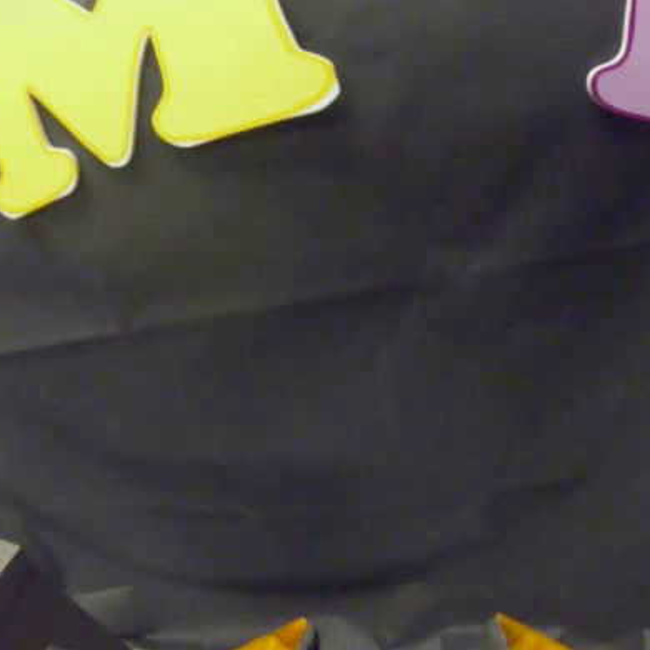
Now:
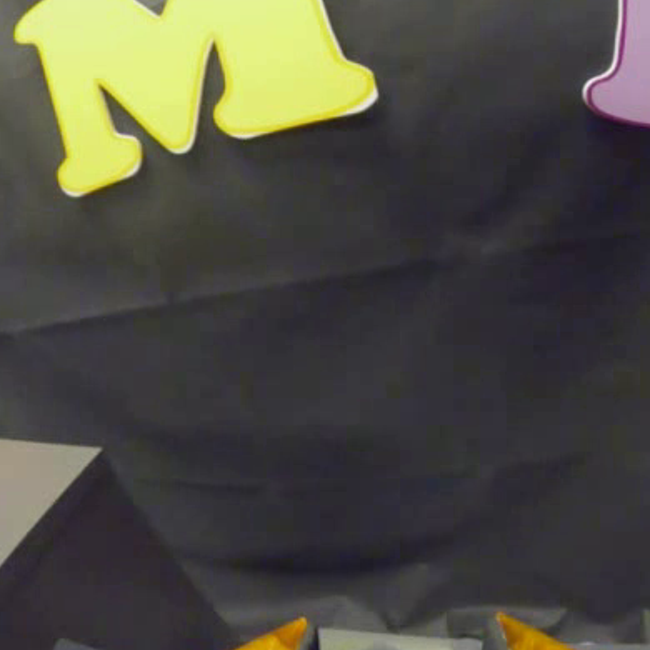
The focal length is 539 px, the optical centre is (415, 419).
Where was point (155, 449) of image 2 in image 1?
[125, 478]
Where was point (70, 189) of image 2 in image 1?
[7, 210]
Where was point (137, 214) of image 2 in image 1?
[82, 234]
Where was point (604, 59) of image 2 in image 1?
[610, 44]
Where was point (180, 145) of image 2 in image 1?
[118, 158]
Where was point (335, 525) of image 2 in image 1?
[321, 551]
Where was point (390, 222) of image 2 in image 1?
[361, 237]
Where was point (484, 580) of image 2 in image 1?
[479, 602]
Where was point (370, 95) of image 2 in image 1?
[331, 90]
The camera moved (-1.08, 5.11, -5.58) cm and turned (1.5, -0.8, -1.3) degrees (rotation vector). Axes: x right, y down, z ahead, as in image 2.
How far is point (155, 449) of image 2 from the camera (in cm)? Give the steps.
In image 1: (125, 478)
Lens distortion: too large to triangulate
Depth: about 73.7 cm
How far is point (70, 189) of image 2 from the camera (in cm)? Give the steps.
In image 1: (7, 210)
Lens distortion: too large to triangulate
Depth: about 43.3 cm
